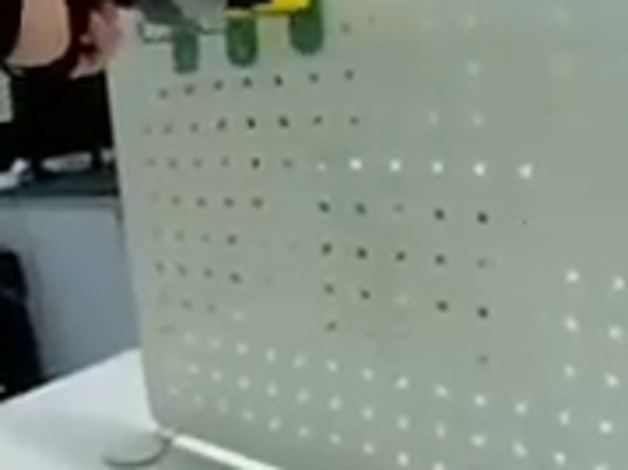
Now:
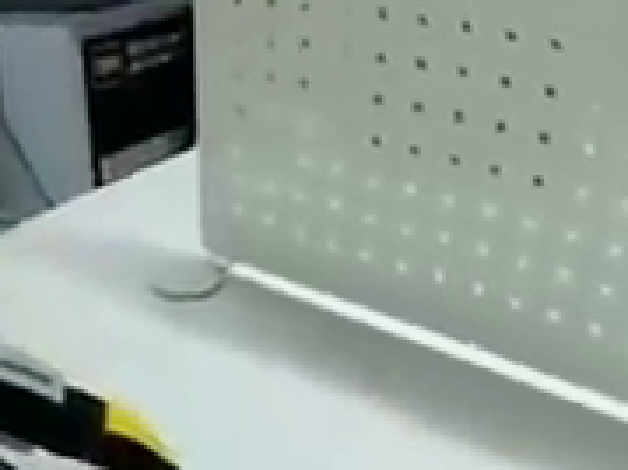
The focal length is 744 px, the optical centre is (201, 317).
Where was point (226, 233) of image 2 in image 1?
[171, 407]
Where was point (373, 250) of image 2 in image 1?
[285, 417]
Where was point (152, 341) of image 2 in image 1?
out of view
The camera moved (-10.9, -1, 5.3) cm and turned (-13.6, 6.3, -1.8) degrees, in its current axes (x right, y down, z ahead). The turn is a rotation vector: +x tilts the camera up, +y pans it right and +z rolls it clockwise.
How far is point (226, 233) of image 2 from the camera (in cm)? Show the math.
Same point in image 1: (171, 407)
Lens distortion: small
With the camera's turn undone = (171, 407) rotated by (13.6, -6.3, 1.8) degrees = (88, 227)
Parallax in x = 88 - 226 = -138 px
Pixels from centre = 88 - 201 = -113 px
Depth = (focal length × move right - pixels from centre × move ahead) / parallax = (744 × (-10.9) - (-113) × 5.3) / (-138) = (-8109.6 - (-598.9)) / (-138) = -7510.7 / (-138) = 54.4 cm
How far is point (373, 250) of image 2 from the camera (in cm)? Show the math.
Same point in image 1: (285, 417)
Lens distortion: small
With the camera's turn undone = (285, 417) rotated by (13.6, -6.3, 1.8) degrees = (202, 241)
Parallax in x = 202 - 373 = -171 px
Pixels from centre = 202 - 201 = 1 px
Depth = (focal length × move right - pixels from centre × move ahead) / parallax = (744 × (-10.9) - 1 × 5.3) / (-171) = (-8109.6 - 5.3) / (-171) = -8114.9 / (-171) = 47.5 cm
